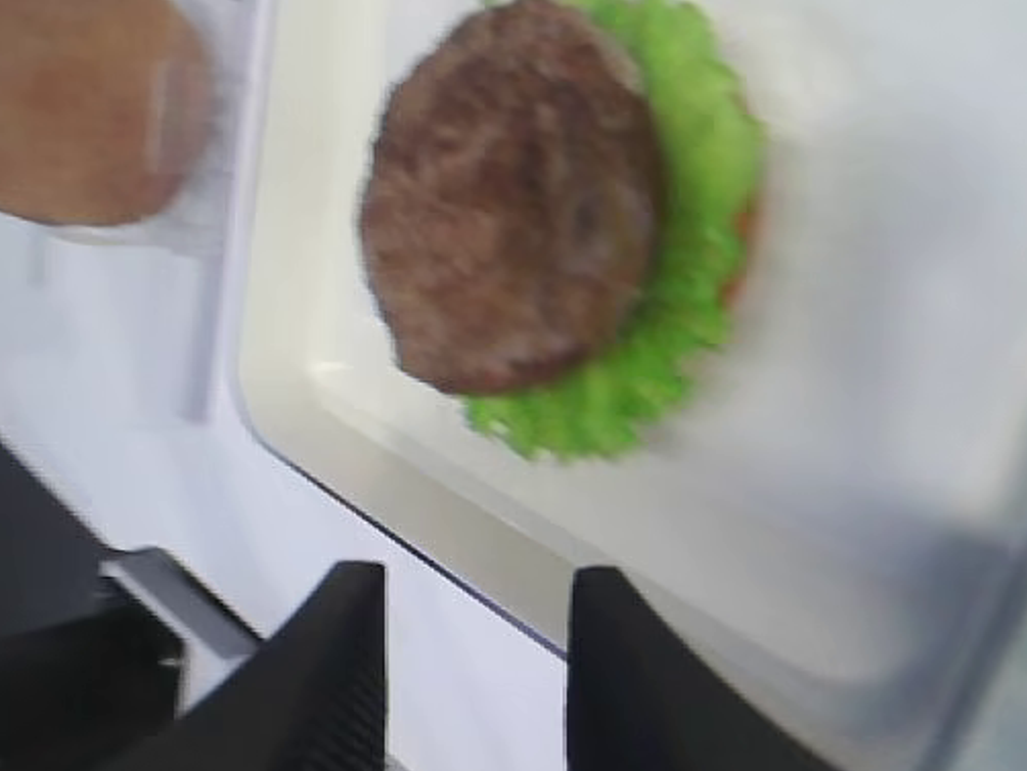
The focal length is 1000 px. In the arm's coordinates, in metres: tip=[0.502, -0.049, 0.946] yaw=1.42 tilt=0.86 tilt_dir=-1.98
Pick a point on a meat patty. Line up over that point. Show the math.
Meat patty: pixel (514, 187)
Going straight down, the gripper lands at: (929, 465)
Error right in the image ≈ -0.073 m
Error up in the image ≈ 0.056 m
Image right, in the arm's axes = (cos(yaw), sin(yaw)) = (cos(1.42), sin(1.42)) = (0.150, 0.989)
Image up, in the arm's axes = (-sin(yaw), cos(yaw)) = (-0.989, 0.150)
Move = error right * image right + error up * image up = -0.073 * (0.150, 0.989) + 0.056 * (-0.989, 0.150) = (-0.066, -0.064) m
Goal = tip + move = (0.502, -0.049) + (-0.066, -0.064) = (0.436, -0.113) m
Length of the move = sqrt((-0.066)^2 + (-0.064)^2) = 0.092 m
Lined up before moving (within 0.02 m)? 0.092 >= 0.02, so no
